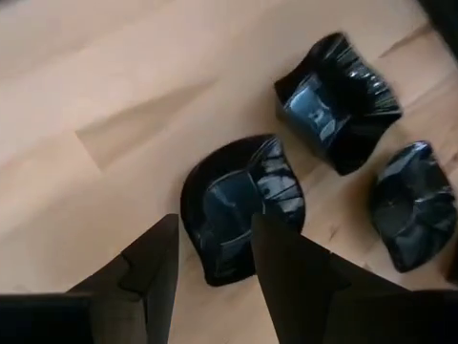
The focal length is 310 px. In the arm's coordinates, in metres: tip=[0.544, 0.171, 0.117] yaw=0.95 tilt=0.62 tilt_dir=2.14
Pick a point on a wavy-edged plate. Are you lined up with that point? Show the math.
Wavy-edged plate: pixel (241, 206)
Going straight down, the gripper lands at: (161, 232)
Error right in the image ≈ 0.047 m
Error up in the image ≈ 0.017 m
Image right, in the arm's axes = (cos(yaw), sin(yaw)) = (cos(0.95), sin(0.95)) = (0.582, 0.813)
Image up, in the arm's axes = (-sin(yaw), cos(yaw)) = (-0.813, 0.582)
Move = error right × image right + error up × image up = 0.047 × (0.582, 0.813) + 0.017 × (-0.813, 0.582) = (0.014, 0.048) m
Goal = tip + move = (0.544, 0.171) + (0.014, 0.048) = (0.558, 0.219) m
Distance to move = √(0.014² + 0.048²) = 0.050 m
Lined up (within 0.02 m)? 0.050 ≥ 0.02, so no
